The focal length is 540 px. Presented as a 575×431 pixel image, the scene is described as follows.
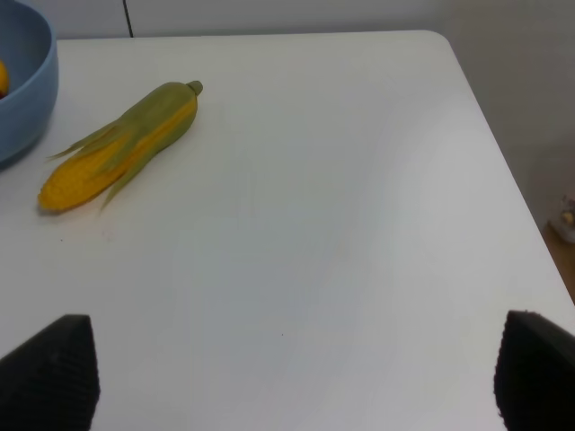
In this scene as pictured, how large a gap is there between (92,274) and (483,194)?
0.35 m

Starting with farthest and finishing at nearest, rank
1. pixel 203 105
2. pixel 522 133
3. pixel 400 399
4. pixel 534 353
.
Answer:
pixel 522 133 → pixel 203 105 → pixel 400 399 → pixel 534 353

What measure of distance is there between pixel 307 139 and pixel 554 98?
0.45 meters

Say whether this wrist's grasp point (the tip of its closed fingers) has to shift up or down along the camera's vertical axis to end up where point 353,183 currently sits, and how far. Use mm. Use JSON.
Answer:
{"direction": "up", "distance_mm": 64}

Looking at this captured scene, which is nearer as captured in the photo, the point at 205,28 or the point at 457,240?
the point at 457,240

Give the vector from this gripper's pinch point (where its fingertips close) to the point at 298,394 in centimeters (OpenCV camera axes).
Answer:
(0.5, 9.3, 26.4)

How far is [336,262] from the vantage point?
0.46 meters

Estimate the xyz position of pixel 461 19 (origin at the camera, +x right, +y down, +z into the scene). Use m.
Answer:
(0.218, -0.247, 0.676)

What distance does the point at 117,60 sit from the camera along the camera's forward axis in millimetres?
623

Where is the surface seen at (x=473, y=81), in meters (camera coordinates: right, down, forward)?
(0.262, -0.191, 0.758)

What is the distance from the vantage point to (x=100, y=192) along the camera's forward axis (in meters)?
0.49

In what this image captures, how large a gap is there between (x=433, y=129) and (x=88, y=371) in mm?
504

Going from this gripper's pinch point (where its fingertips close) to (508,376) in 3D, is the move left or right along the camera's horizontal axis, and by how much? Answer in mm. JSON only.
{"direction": "right", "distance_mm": 43}

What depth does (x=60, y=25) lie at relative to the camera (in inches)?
24.32

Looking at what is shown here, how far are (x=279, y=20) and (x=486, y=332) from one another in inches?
16.97

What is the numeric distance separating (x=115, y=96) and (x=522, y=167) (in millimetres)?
684

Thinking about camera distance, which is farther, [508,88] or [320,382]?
[508,88]

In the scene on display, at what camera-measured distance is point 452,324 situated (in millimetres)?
420

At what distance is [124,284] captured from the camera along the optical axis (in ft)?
1.44

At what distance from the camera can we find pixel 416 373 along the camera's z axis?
39.5 cm

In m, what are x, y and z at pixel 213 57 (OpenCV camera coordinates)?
(-0.084, -0.188, 0.634)

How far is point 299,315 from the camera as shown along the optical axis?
42.4 centimetres

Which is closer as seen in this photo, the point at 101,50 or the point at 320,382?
the point at 320,382

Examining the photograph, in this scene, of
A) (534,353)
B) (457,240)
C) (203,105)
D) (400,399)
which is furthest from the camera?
(203,105)

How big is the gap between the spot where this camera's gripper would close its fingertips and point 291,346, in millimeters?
295

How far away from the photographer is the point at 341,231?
477 millimetres

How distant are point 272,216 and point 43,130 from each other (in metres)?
0.26
